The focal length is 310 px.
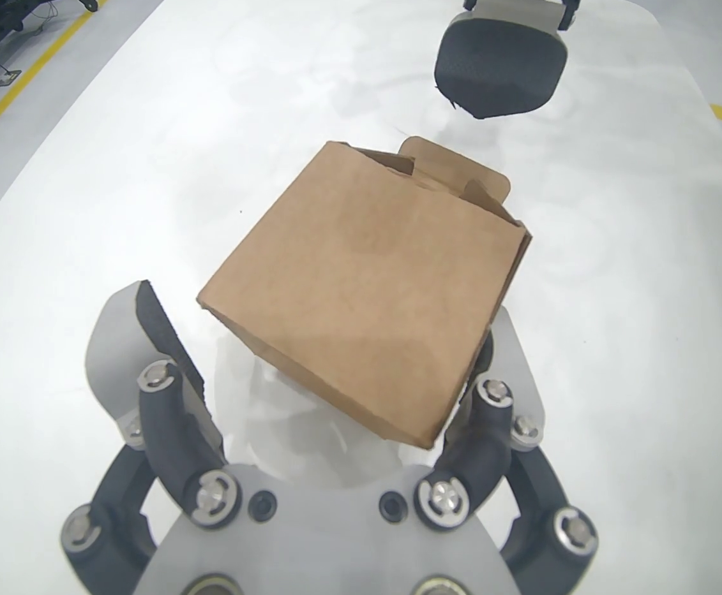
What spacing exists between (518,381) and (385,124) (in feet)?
0.711

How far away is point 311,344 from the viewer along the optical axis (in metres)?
0.086

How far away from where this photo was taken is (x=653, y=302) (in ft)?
0.637

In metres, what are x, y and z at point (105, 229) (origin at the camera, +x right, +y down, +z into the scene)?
(-0.172, -0.046, 0.185)

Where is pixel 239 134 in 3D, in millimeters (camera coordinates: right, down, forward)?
(-94, -127, 225)

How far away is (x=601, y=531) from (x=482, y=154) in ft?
0.775

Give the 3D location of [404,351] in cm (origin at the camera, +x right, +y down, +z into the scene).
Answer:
(1.2, 1.6, 9.0)

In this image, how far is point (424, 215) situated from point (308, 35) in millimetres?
298

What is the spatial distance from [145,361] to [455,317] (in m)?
0.089

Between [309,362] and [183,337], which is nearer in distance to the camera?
[309,362]

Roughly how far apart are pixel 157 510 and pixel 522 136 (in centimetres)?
33.7

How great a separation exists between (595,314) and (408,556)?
0.192 meters

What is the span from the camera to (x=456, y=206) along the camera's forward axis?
107 mm

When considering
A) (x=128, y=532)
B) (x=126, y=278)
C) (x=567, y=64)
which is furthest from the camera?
(x=567, y=64)

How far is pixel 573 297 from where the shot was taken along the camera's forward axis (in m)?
0.191

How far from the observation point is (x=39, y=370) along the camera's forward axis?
0.486 feet

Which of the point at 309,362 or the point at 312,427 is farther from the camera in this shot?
the point at 312,427

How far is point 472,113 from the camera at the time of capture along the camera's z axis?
0.159 m

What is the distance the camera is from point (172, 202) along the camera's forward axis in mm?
197

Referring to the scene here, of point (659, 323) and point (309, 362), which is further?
point (659, 323)

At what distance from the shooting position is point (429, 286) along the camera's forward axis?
96mm

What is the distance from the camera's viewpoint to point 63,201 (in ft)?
0.630

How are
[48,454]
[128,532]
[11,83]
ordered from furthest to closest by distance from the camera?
[11,83] > [48,454] > [128,532]
